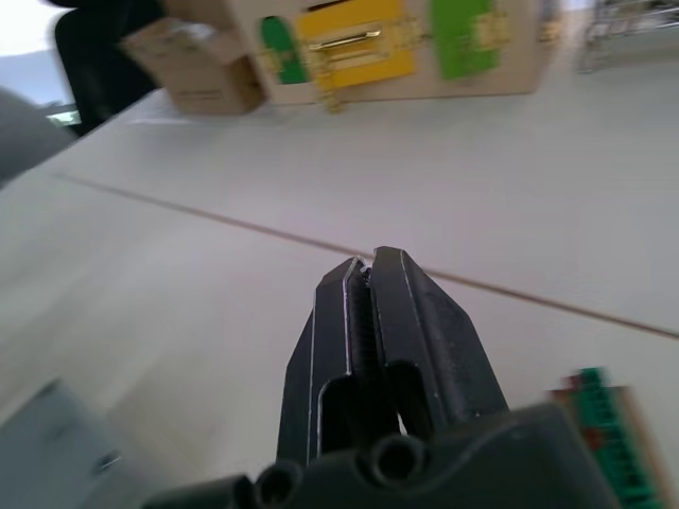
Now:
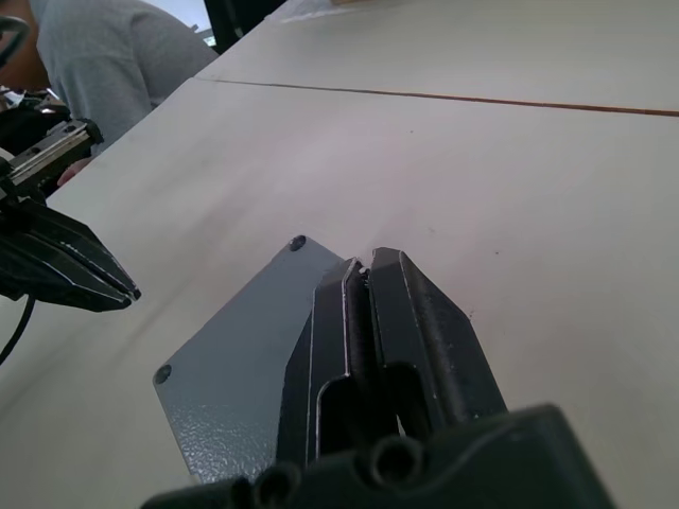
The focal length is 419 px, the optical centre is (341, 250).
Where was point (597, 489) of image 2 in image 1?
on the gripper
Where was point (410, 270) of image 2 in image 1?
on the gripper
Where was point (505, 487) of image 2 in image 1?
on the gripper
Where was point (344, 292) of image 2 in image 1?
on the gripper
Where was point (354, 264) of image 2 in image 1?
on the gripper
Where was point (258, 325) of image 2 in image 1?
out of view
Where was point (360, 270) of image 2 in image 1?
on the gripper
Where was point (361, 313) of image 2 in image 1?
on the gripper
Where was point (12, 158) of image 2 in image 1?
out of view
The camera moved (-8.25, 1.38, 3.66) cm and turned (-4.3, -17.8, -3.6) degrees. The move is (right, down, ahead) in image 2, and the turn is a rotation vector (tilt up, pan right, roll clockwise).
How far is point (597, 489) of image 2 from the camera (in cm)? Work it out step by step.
Same point in image 1: it moves with the camera, so can't triangulate
Depth ≈ 4.2 cm
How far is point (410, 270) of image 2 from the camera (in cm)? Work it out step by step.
Same point in image 1: it moves with the camera, so can't triangulate
Depth ≈ 8.2 cm
